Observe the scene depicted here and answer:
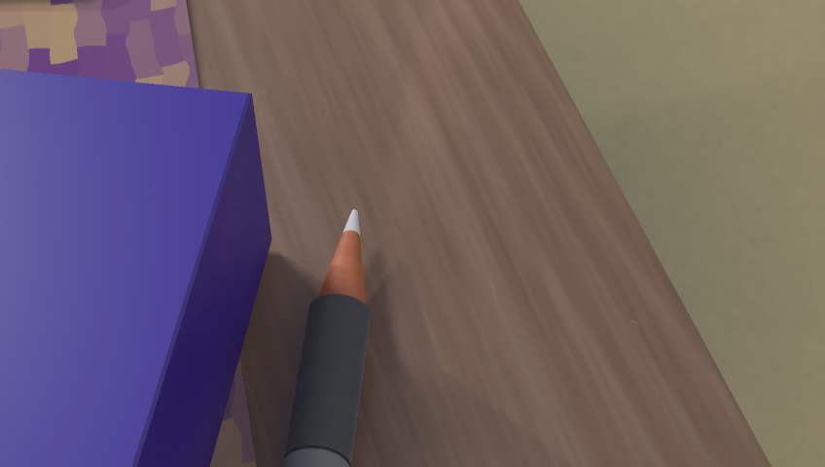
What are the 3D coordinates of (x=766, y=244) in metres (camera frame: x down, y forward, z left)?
(0.012, 1.641, -0.380)

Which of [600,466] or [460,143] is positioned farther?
[460,143]

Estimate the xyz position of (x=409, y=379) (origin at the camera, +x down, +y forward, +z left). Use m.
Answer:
(0.039, 0.403, 0.001)

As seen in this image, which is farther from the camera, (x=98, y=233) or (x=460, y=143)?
(x=460, y=143)

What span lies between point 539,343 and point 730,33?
1.510 meters

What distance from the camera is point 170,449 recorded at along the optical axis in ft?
1.127

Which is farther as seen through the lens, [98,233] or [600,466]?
[600,466]

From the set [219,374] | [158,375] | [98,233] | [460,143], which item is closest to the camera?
[158,375]

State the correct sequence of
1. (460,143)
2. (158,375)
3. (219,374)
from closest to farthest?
1. (158,375)
2. (219,374)
3. (460,143)

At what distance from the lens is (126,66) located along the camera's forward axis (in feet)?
1.569

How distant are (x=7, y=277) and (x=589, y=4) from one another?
63.00 inches

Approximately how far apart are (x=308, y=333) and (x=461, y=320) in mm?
44

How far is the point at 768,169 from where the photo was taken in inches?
67.33

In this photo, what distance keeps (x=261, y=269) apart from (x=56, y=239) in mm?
78

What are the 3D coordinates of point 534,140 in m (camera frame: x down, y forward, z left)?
(-0.028, 0.458, -0.037)

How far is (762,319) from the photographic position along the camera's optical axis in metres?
1.578

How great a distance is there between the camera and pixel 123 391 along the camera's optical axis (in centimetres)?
32.8

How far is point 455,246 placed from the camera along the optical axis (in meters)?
0.432

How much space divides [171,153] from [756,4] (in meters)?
1.610

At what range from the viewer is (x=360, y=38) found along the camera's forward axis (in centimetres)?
48.8

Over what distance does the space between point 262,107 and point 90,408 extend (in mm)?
163

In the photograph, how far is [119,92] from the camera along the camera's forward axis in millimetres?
386

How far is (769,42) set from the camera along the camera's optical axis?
6.043ft
